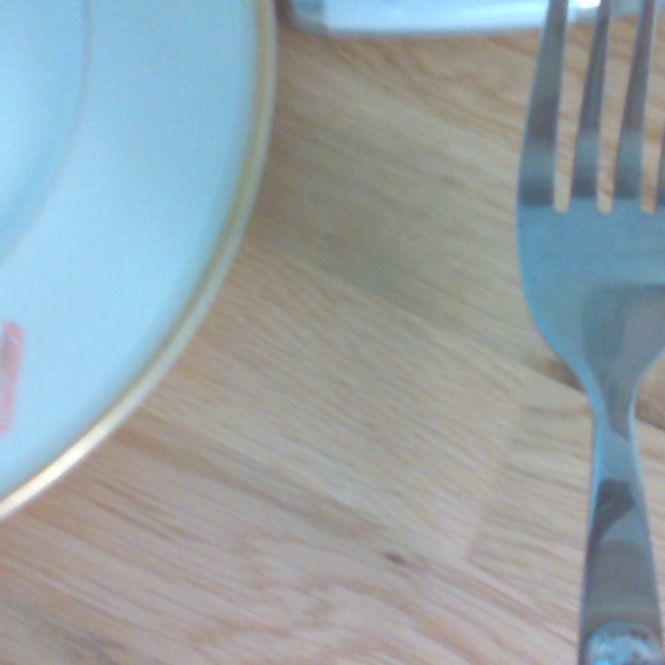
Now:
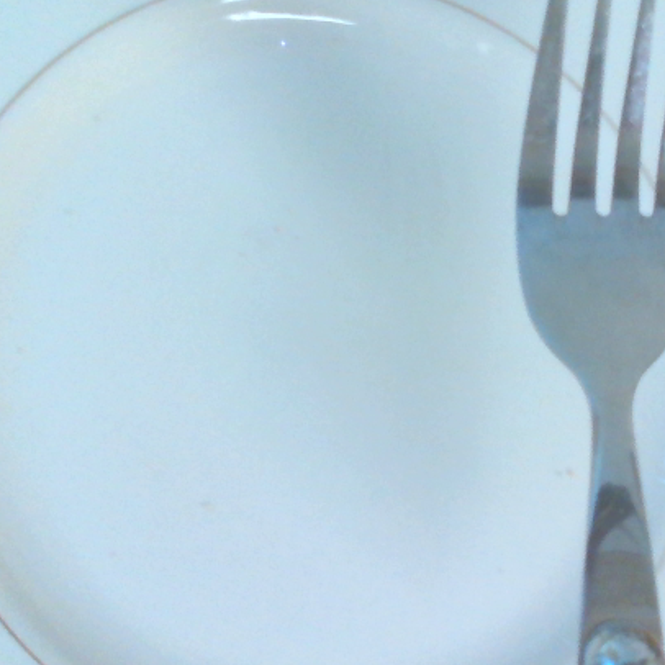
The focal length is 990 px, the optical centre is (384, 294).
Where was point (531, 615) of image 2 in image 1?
out of view
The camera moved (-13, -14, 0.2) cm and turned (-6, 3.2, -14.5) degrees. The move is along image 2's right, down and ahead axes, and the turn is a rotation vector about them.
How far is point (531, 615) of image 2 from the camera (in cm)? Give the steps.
In image 1: out of view, so can't triangulate
Depth ≈ 22.7 cm
